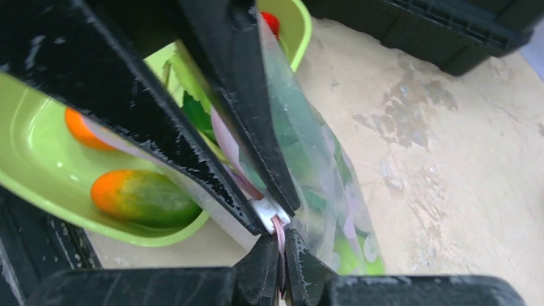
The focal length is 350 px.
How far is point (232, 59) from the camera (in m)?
0.088
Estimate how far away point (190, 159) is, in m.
0.097
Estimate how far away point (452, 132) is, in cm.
52.0
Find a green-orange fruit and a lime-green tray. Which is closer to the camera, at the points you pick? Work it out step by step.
Green-orange fruit: at (134, 194), depth ~ 35.5 cm
Lime-green tray: at (13, 139), depth ~ 39.3 cm
Comparison: 35.5 < 39.3
Closer to the camera: green-orange fruit
